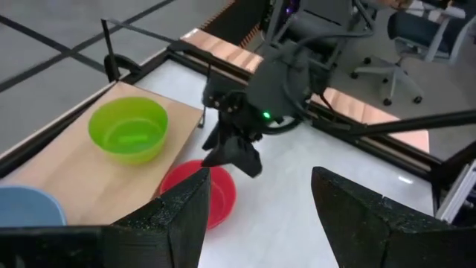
What's the green bowl's width, in inches?
=> ~4.8 in
